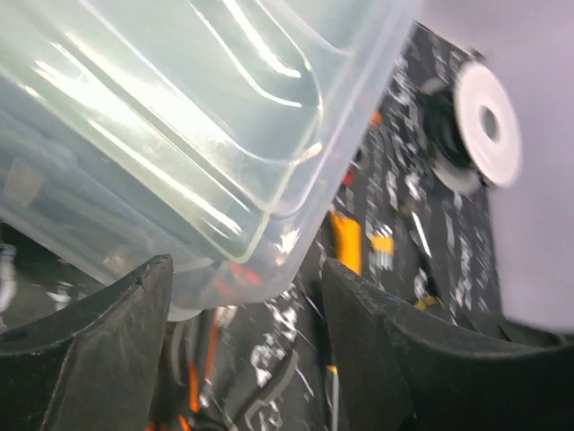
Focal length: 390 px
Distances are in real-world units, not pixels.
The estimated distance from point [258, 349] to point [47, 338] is 34.1cm.
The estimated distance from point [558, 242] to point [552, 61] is 33.1cm.
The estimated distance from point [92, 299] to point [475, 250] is 70.3cm.
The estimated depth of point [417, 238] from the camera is 58.8cm.
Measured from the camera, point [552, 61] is 75.2cm away.
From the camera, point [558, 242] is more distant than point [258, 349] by 33.3cm.
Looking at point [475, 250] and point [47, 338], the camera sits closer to point [47, 338].
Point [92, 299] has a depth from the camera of 9.5cm.
